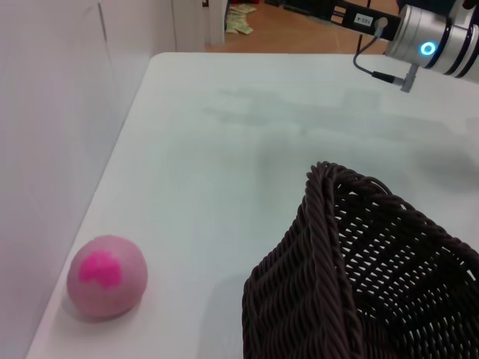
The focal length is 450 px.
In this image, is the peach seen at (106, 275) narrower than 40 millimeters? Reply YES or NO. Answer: NO
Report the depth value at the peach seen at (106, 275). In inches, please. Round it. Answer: 14
